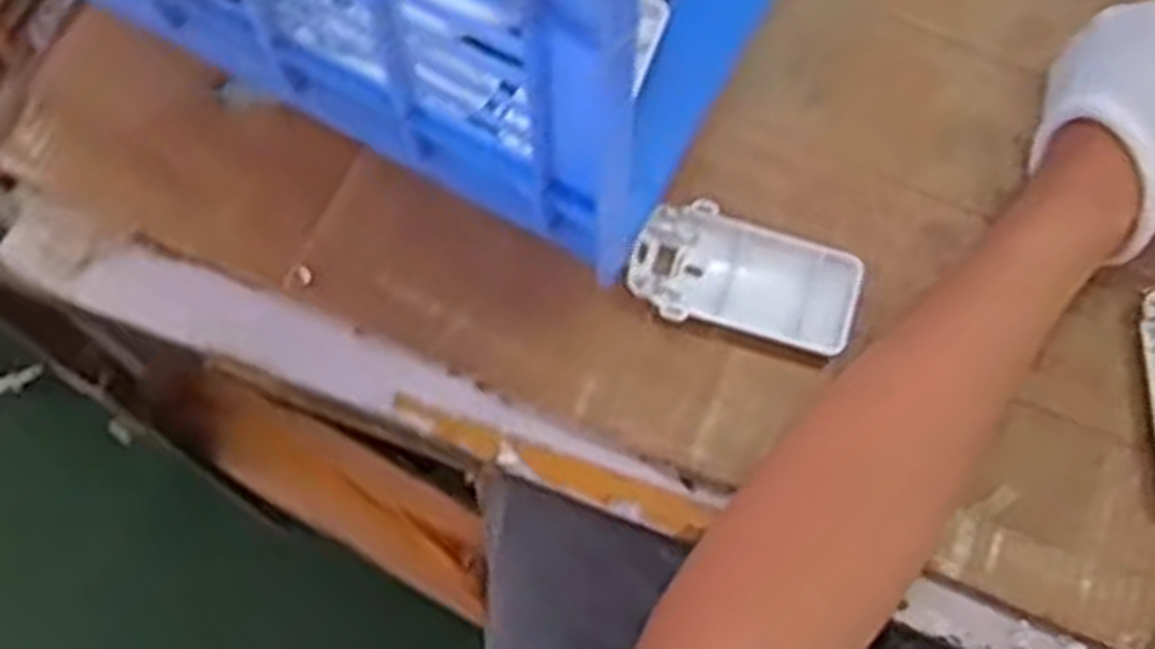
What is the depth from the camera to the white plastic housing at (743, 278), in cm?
51.3
